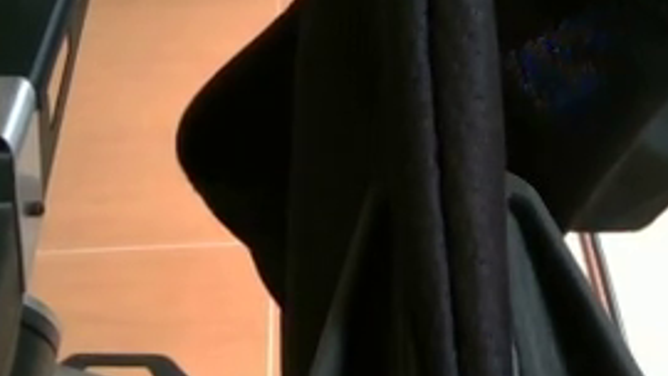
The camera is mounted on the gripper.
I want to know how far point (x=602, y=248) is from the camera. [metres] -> Maybe 1.45 meters.
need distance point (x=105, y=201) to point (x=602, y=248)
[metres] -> I'd say 0.93 meters.
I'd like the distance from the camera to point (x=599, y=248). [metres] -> Estimated at 1.45 meters.
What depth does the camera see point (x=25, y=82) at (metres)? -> I'd say 0.52 meters.
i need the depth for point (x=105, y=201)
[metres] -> Around 1.53 meters.
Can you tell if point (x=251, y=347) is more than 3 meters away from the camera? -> No.
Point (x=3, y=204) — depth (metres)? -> Point (x=3, y=204) sits about 0.49 meters away.
